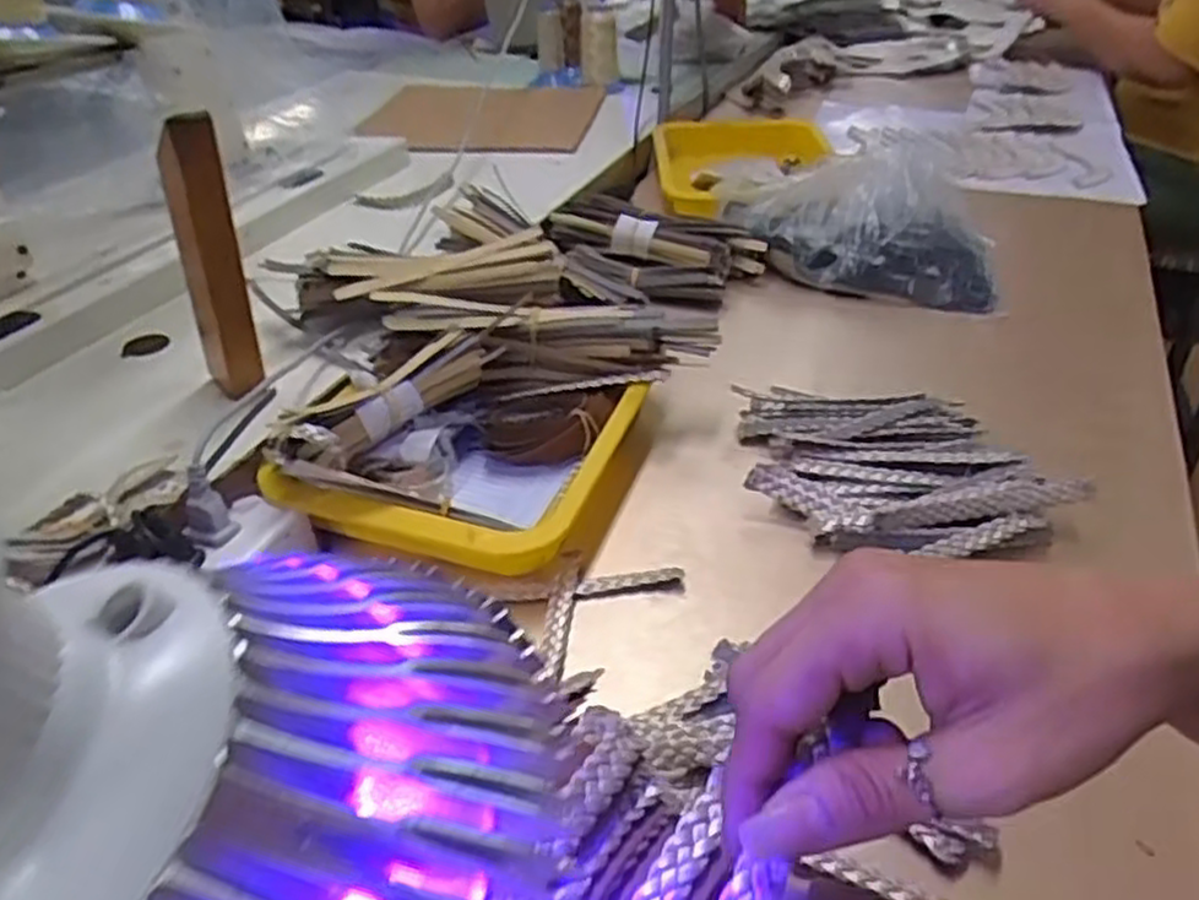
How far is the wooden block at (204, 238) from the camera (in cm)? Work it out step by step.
Opposite edges: (179, 115), (242, 397)
True size: about 18.7 cm
Apparent size = sqrt((242 - 179)^2 + (397 - 115)^2) = 289 px
Focal length: about 900 px
Distance = focal length * true size / apparent size = 900 * 18.7 / 289 = 58.2 cm
